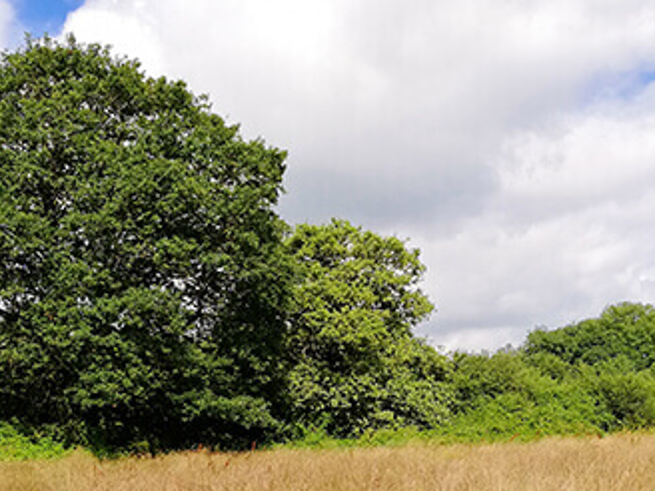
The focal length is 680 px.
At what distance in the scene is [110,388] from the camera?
55.4ft

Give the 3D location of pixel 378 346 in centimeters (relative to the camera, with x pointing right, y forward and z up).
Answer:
(192, 2486, -374)

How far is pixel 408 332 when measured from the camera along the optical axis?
26247 millimetres

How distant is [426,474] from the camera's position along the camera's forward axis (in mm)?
9156

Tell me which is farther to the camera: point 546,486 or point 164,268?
point 164,268

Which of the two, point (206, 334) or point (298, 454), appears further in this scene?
point (206, 334)

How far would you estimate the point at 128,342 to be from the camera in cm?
1708

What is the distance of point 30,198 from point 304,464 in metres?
11.0

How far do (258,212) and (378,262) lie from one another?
8027 mm

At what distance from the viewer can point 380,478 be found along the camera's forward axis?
895 centimetres

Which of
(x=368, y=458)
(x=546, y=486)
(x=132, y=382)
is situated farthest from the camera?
(x=132, y=382)

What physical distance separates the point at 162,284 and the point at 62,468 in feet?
24.7

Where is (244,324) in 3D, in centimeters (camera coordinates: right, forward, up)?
(-247, 2066, -240)

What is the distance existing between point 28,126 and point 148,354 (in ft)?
22.1

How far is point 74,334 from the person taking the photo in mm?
16474

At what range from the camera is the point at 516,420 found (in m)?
23.8

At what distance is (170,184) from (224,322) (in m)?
4.68

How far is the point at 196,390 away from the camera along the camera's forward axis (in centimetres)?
1927

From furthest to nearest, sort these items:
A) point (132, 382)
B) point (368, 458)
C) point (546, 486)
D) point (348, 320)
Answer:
point (348, 320) > point (132, 382) > point (368, 458) > point (546, 486)

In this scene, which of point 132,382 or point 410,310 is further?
point 410,310

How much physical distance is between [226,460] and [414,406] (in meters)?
14.4

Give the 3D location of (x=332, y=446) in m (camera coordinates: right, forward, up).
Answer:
(0.19, 21.41, -6.39)

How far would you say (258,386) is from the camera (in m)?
21.6
